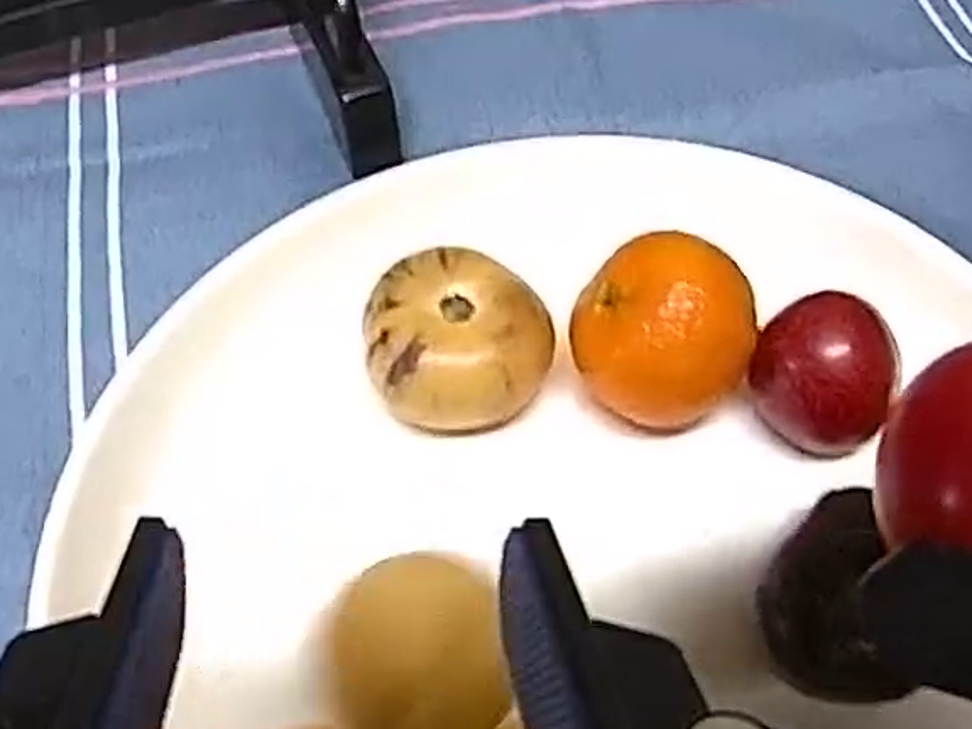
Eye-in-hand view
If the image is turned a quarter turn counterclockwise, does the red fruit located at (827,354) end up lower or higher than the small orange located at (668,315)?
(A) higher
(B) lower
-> (A)
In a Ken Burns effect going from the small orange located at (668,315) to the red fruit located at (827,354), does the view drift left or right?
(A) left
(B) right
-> (B)
